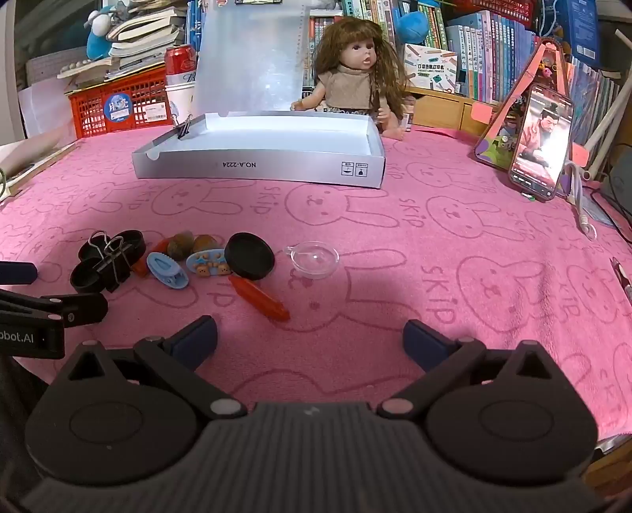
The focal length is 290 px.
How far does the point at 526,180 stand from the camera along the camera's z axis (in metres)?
0.325

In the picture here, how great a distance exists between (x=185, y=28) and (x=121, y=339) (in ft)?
2.210

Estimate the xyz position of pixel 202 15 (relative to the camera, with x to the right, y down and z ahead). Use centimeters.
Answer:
(-24.3, -51.6, 45.3)

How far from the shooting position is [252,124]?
0.480 meters

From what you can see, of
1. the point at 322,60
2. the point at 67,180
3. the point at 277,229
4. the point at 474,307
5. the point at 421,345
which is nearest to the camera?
the point at 421,345

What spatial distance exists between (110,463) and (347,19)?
602 mm

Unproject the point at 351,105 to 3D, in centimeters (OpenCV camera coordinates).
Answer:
(7.1, -27.3, 49.8)

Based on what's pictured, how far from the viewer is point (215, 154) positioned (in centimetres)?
29.6

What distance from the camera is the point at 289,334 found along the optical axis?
0.519ft

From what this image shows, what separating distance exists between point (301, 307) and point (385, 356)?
5.8 centimetres

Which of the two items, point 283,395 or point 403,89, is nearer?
point 283,395

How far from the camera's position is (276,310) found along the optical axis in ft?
0.528

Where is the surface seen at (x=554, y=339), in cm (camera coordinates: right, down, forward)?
(16.5, 6.0, 14.4)

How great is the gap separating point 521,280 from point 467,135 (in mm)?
466

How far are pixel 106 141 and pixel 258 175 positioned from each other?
494 millimetres

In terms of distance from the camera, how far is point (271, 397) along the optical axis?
0.128m

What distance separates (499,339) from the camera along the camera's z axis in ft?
0.495

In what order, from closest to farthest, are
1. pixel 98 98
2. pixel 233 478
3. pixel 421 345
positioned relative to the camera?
pixel 233 478 < pixel 421 345 < pixel 98 98

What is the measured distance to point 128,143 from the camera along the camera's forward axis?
0.475 m

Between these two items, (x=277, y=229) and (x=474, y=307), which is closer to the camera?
(x=474, y=307)

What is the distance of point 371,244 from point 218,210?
0.455 ft

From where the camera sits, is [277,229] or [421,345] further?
[277,229]

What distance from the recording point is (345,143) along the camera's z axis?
42.0 centimetres
